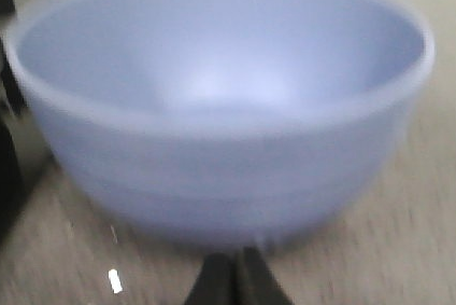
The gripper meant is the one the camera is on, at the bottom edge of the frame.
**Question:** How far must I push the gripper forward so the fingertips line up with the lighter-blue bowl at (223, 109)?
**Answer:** 6.6 inches.

